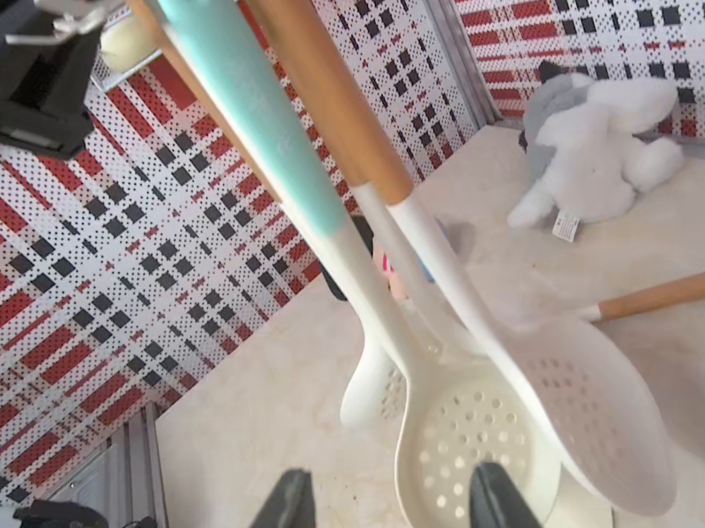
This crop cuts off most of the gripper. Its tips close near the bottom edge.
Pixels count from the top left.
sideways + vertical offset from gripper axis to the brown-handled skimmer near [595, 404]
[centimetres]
Shift 11.3 centimetres to the right and 10.6 centimetres down.
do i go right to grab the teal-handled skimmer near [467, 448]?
Yes
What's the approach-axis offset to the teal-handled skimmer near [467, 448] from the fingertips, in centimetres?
Still 12.9 centimetres.
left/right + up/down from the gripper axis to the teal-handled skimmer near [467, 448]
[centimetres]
The sideways and vertical offset from the gripper's axis to the teal-handled skimmer near [467, 448] is 4.5 centimetres to the right and 13.4 centimetres down.
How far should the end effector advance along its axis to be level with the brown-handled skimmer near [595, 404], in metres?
I'd say 0.133 metres.
